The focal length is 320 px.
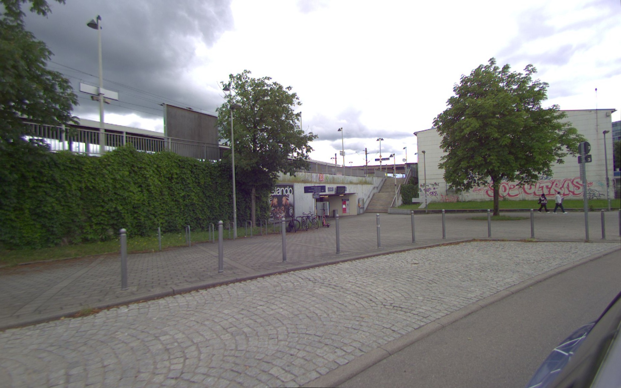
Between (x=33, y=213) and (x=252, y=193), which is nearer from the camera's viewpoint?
(x=33, y=213)

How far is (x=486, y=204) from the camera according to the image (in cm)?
3099

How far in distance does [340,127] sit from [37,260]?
35.8 m

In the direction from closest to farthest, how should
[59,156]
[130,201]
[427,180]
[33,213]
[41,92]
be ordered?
[41,92] < [33,213] < [59,156] < [130,201] < [427,180]

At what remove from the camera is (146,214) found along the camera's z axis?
1431 centimetres

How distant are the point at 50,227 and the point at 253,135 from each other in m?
10.7

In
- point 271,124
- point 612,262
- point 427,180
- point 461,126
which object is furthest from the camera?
point 427,180

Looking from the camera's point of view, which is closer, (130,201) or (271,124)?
(130,201)

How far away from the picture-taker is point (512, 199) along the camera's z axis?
34.3 meters

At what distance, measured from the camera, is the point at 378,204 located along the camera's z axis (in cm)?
4066

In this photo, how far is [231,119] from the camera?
1521 cm

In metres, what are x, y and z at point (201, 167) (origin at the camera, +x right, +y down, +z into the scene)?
(-5.60, -1.15, 17.07)

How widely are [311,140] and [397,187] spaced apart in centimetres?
2988

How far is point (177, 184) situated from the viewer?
15954 millimetres

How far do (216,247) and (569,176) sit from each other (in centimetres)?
3746

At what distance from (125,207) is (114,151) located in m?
2.35

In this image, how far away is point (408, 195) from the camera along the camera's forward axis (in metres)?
41.3

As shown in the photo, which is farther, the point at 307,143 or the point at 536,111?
the point at 536,111

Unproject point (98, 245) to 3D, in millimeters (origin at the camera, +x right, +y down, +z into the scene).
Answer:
(-7580, 1940, 11708)

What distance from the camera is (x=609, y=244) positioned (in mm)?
8577

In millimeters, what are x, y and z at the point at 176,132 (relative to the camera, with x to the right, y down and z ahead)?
(-7009, -3020, 17328)

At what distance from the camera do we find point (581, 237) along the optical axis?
9.88 meters

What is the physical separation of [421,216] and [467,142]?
7.49 metres
